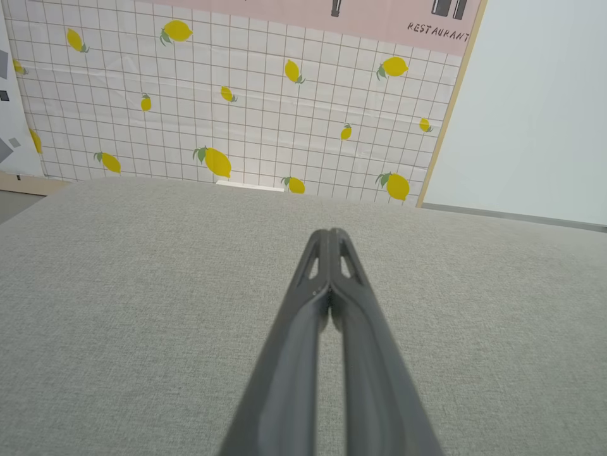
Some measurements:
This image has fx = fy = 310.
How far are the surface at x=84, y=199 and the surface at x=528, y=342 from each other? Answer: about 538 millimeters
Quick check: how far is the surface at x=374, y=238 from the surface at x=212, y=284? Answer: about 205 millimeters
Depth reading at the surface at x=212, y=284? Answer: about 289 millimeters
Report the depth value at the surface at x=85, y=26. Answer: about 786 millimeters
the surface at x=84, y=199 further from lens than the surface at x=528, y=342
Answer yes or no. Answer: yes
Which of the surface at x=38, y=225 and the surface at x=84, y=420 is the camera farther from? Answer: the surface at x=38, y=225
